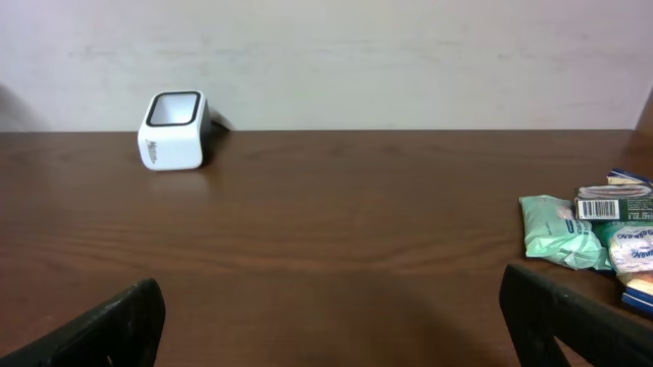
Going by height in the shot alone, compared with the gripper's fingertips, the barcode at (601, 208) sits higher.
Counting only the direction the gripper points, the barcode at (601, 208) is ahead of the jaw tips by 21 centimeters.
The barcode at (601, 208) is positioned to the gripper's right.
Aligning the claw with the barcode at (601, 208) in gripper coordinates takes 27 centimeters right and 9 centimeters down.
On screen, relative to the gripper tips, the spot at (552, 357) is lower.
